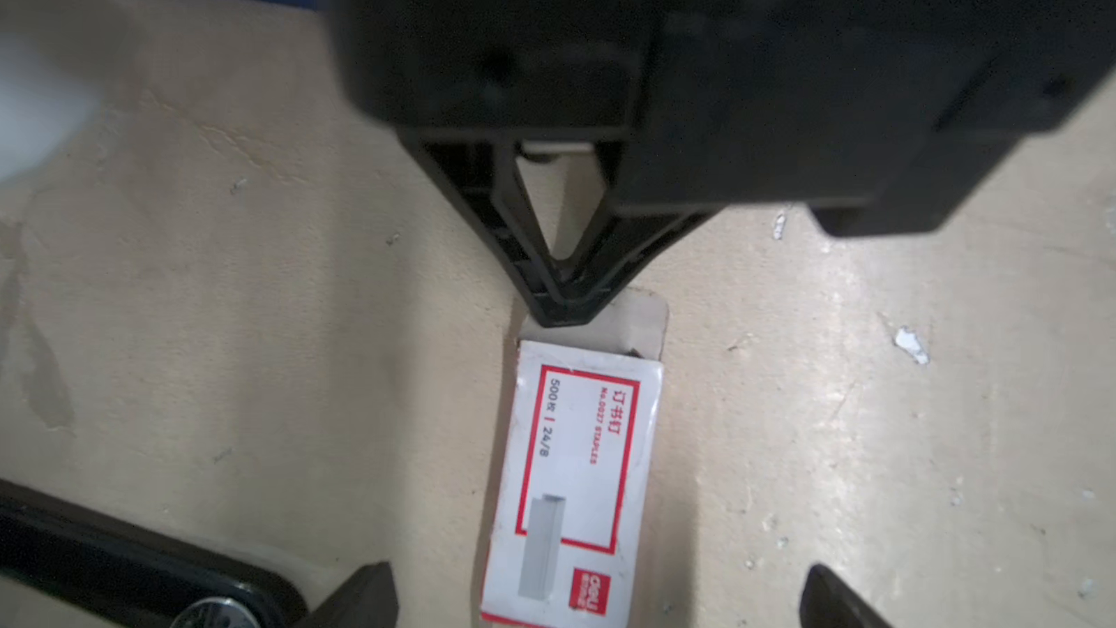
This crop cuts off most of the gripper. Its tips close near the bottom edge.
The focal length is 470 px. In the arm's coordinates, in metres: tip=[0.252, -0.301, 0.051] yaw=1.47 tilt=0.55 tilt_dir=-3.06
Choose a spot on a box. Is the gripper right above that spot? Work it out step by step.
Box: at (560, 567)
Going straight down, the gripper lands at: (600, 537)
Error right in the picture ≈ -0.010 m
Error up in the picture ≈ -0.008 m
Picture right, in the arm's axes = (cos(yaw), sin(yaw)) = (cos(1.47), sin(1.47)) = (0.101, 0.995)
Picture up, in the arm's axes = (-sin(yaw), cos(yaw)) = (-0.995, 0.101)
Move = error right × picture right + error up × picture up = -0.010 × (0.101, 0.995) + (-0.008) × (-0.995, 0.101) = (0.007, -0.011) m
Target = tip + move = (0.252, -0.301) + (0.007, -0.011) = (0.259, -0.312) m
Length of the move = √(0.007² + (-0.011)²) = 0.013 m
Lined up (within 0.02 m)? 0.013 < 0.02, so yes
